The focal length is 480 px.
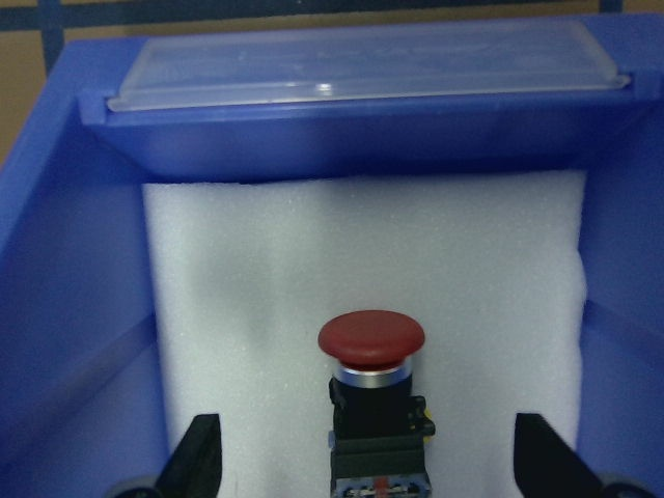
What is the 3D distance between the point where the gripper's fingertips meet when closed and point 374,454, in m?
0.019

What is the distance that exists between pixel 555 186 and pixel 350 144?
83mm

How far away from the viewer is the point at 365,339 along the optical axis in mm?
165

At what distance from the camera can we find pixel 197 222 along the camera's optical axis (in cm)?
18.9

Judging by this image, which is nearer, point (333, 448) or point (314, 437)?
point (333, 448)

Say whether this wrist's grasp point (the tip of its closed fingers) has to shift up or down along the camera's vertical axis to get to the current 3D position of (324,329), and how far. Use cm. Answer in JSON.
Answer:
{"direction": "up", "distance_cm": 2.9}

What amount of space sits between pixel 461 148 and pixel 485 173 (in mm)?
21

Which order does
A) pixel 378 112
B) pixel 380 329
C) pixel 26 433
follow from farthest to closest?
pixel 380 329 → pixel 378 112 → pixel 26 433

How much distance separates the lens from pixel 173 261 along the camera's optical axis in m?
0.191

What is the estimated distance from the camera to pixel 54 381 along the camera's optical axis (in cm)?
13.3

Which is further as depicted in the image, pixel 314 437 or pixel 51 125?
pixel 314 437

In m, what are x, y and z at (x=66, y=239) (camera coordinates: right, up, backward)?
(-0.078, 0.003, -0.140)

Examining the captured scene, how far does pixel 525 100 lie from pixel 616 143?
4.5cm

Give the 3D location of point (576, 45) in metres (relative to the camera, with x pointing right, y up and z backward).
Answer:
(0.077, 0.066, -0.153)

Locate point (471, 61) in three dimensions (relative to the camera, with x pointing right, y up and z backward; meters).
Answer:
(0.043, 0.060, -0.152)

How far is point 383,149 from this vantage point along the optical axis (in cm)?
16.9

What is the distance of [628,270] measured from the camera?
0.163 metres

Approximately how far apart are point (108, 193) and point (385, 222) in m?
0.100

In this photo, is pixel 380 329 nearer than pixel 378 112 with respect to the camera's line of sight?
No

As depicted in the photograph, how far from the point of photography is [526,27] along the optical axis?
6.33 inches

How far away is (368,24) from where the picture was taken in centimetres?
20.4

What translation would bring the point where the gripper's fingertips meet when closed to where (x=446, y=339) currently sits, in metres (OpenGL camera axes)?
(0.033, 0.021, -0.036)

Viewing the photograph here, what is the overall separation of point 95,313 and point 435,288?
0.123m

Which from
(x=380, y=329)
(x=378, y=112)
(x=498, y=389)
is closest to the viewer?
(x=378, y=112)

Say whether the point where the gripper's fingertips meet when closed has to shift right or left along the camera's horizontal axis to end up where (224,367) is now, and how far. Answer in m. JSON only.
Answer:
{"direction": "left", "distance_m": 0.058}

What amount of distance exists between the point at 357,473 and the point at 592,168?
5.59 inches

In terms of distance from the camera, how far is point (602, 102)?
145 millimetres
